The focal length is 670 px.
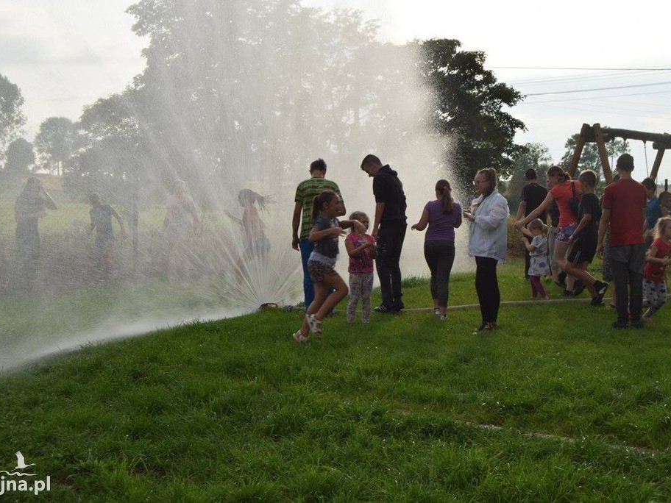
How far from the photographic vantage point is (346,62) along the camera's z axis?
17.3 meters

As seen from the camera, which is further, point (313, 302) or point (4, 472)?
point (313, 302)

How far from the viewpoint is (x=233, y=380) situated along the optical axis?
6.33m

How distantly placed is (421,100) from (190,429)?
2084cm

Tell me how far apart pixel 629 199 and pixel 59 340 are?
7.63m

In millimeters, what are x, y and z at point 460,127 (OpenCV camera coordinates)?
(6267, -6198, 33374)

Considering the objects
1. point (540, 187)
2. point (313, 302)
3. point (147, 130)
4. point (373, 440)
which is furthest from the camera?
point (540, 187)

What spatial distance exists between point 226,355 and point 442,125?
91.6 ft

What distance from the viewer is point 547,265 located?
37.3 ft

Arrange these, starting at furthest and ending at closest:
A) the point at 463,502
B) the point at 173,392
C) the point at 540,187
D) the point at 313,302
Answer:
1. the point at 540,187
2. the point at 313,302
3. the point at 173,392
4. the point at 463,502

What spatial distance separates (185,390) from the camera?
5.99 metres

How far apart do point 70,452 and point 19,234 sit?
18.1 feet

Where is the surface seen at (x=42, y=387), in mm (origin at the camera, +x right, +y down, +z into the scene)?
(-2769, 1289, 6230)

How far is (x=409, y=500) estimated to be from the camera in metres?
3.98

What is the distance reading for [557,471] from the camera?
425cm

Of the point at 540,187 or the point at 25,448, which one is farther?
the point at 540,187

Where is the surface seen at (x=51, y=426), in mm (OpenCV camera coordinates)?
(-2231, 1380, 5189)

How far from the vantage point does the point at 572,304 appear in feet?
35.3

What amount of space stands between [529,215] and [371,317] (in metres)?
3.05

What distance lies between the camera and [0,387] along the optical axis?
6.21m

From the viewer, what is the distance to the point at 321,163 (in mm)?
9537

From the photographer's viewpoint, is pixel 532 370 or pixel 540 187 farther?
pixel 540 187

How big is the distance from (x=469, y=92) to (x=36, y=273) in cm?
2807
